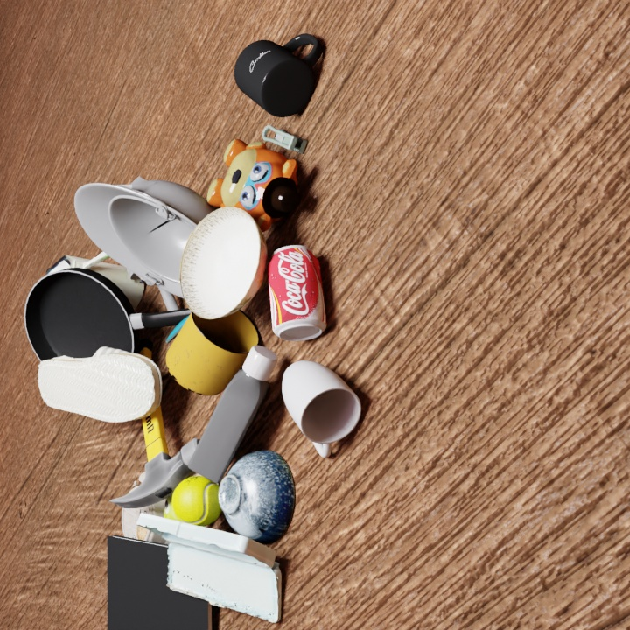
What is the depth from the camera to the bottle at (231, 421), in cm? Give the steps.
Edges: (265, 347), (200, 475)
Actual span across the line of sight ~ 18.3 cm
Apparent span = sqrt((265 - 200)**2 + (475 - 347)**2) = 144 px
Focal length ~ 800 px
Distance from the camera = focal length * actual span / apparent span = 800 * 18.3 / 144 = 101.7 cm
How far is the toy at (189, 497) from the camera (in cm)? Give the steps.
Edges: (164, 509), (221, 509)
Actual span across the line of sight ~ 7.8 cm
Apparent span = 221 - 164 = 57 px
Distance from the camera = focal length * actual span / apparent span = 800 * 7.8 / 57 = 109.5 cm
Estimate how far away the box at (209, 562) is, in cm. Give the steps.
Edges: (139, 525), (279, 566)
Actual span across the line of sight ~ 18.3 cm
Apparent span = sqrt((279 - 139)**2 + (566 - 525)**2) = 146 px
Distance from the camera = focal length * actual span / apparent span = 800 * 18.3 / 146 = 100.3 cm
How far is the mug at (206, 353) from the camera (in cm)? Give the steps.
Edges: (241, 311), (183, 387)
Actual span across the line of sight ~ 13.1 cm
Apparent span = sqrt((241 - 183)**2 + (387 - 311)**2) = 96 px
Distance from the camera = focal length * actual span / apparent span = 800 * 13.1 / 96 = 109.2 cm
